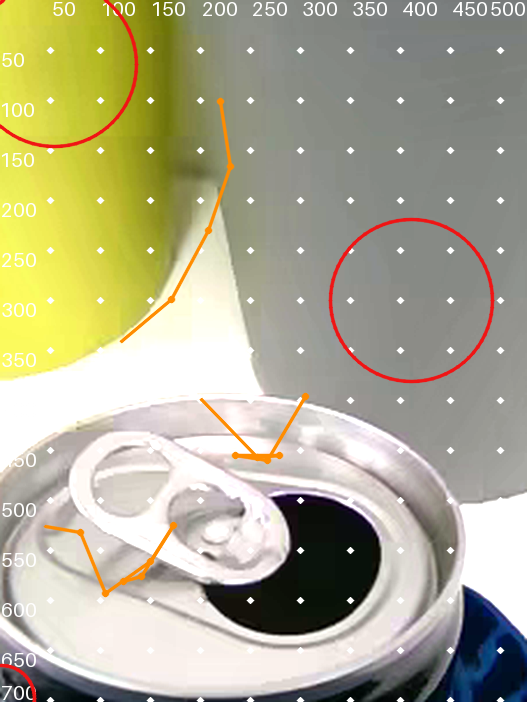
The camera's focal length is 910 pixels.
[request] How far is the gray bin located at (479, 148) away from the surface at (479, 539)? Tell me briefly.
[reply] The distance is about 173 millimeters.
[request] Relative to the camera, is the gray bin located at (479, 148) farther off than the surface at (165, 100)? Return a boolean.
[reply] False
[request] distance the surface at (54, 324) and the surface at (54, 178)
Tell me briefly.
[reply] About 79 millimeters apart.
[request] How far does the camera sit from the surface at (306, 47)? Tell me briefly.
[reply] I'd estimate 212 millimeters.
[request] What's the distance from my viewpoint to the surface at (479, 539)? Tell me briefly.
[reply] Maybe 344 millimeters.
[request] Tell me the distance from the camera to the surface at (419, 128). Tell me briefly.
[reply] About 218 millimeters from the camera.
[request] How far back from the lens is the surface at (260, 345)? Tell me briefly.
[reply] It's about 355 millimeters away.
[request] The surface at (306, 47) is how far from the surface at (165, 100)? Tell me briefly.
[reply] Estimated: 164 millimeters.
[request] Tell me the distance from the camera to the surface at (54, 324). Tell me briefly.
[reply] It's 391 millimeters away.
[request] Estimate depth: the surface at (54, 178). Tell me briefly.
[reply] Maybe 333 millimeters.
